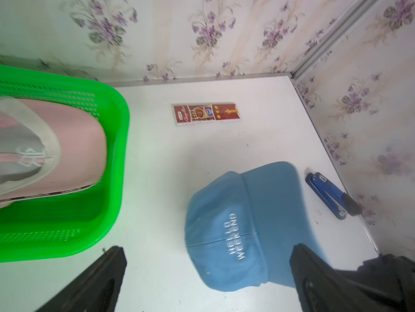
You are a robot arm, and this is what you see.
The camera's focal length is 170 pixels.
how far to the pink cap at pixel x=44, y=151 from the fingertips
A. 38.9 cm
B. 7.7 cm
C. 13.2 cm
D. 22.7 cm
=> A
